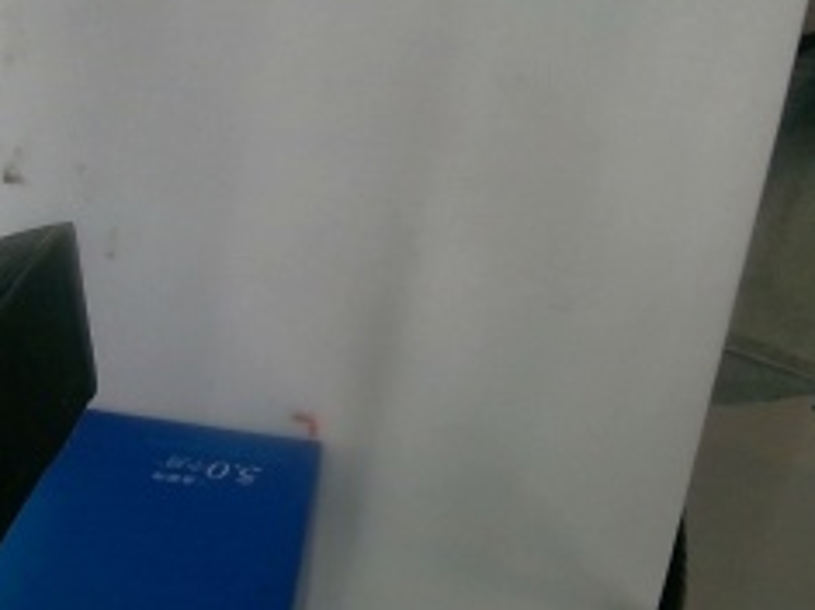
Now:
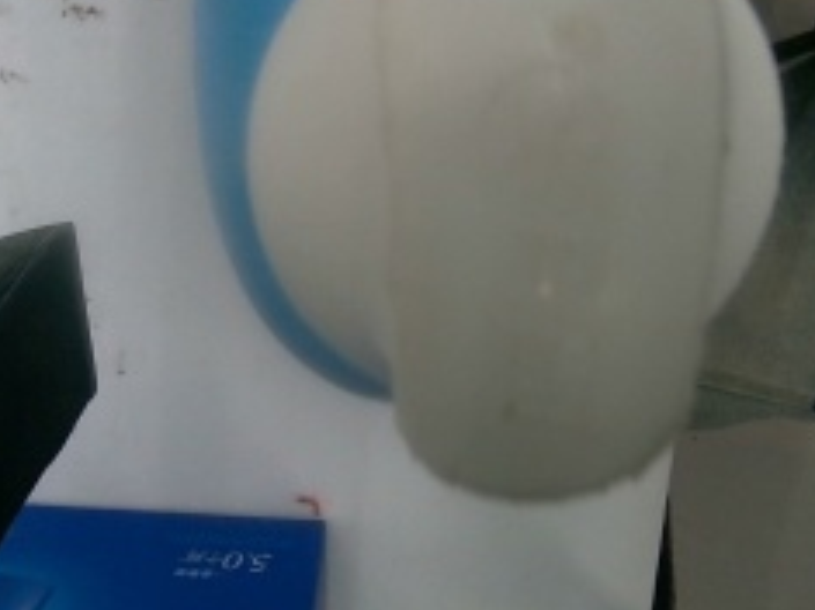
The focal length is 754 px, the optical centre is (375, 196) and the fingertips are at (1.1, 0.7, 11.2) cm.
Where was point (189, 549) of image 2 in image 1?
[170, 454]
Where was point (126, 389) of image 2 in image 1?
[116, 274]
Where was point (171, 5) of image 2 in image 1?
out of view
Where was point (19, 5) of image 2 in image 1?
out of view
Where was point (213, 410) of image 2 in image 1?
[209, 308]
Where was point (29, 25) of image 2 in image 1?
out of view
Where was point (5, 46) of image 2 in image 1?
out of view
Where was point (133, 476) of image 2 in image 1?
[114, 374]
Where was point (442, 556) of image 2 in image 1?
[445, 495]
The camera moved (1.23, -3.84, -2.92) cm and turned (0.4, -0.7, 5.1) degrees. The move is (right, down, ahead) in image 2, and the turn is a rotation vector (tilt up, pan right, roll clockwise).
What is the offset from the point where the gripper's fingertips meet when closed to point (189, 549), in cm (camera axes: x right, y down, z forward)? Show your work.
In image 1: (170, 454)
Lens distortion: small
Corrected for the turn = (170, 454) rotated by (-0.4, 0.7, -5.1) degrees = (203, 476)
Shift in y = 476 - 549 = -73 px
Pixels from centre = 476 - 196 = 280 px
Depth = (focal length * move down - pixels from centre * move ahead) / shift = (754 * (-3.84) - 280 * (-2.92)) / (-73) = (-2895.36 - (-817.6)) / (-73) = -2077.76 / (-73) = 28.5 cm
Right of the camera ~ -7.1 cm
Down from the camera ~ 13.5 cm
Offset = (right, down, depth) - fingertips = (-7.1, 13.5, 28.5) - (1.1, 0.7, 11.2) = (-8.2, 12.8, 17.3) cm
Is that point where the fingertips would close? no
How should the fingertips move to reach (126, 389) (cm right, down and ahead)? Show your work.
In image 1: (116, 274)
Lens distortion: small
Corrected for the turn = (116, 274) rotated by (-0.4, 0.7, -5.1) degrees = (134, 301)
Shift in y = 301 - 389 = -88 px
Pixels from centre = 301 - 196 = 105 px
Depth = (focal length * move down - pixels from centre * move ahead) / shift = (754 * (-3.84) - 105 * (-2.92)) / (-88) = (-2895.36 - (-306.6)) / (-88) = -2588.76 / (-88) = 29.4 cm
Right of the camera = (x - centre x) * depth / focal length = (126 - 375) * 29.4 / 754 = -9.7 cm
Down from the camera = (y - centre y) * depth / focal length = (389 - 196) * 29.4 / 754 = 7.5 cm
Offset = (right, down, depth) - fingertips = (-9.7, 7.5, 29.4) - (1.1, 0.7, 11.2) = (-10.8, 6.8, 18.2) cm
Is that point where the fingertips would close? no
